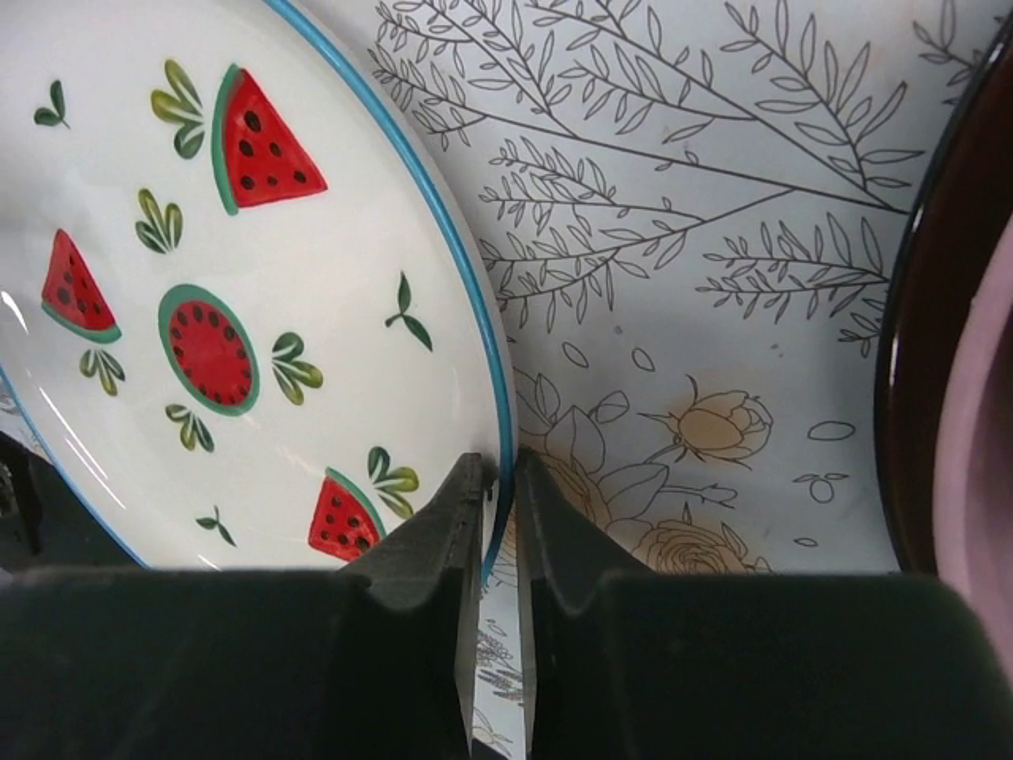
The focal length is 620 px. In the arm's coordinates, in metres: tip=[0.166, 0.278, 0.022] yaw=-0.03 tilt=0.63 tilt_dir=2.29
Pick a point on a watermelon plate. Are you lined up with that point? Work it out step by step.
Watermelon plate: pixel (238, 285)
Spot straight below the gripper: (521, 446)
Gap right in the image ≈ -0.080 m
Gap up in the image ≈ 0.035 m
Image right, in the arm's axes = (cos(yaw), sin(yaw)) = (cos(-0.03), sin(-0.03)) = (1.000, -0.030)
Image up, in the arm's axes = (-sin(yaw), cos(yaw)) = (0.030, 1.000)
Move = gap right * image right + gap up * image up = -0.080 * (1.000, -0.030) + 0.035 * (0.030, 1.000) = (-0.079, 0.037) m
New position = tip + move = (0.166, 0.278) + (-0.079, 0.037) = (0.087, 0.315) m
Length of the move = sqrt((-0.079)^2 + 0.037^2) = 0.087 m
Lined up (within 0.02 m)? 0.087 >= 0.02, so no
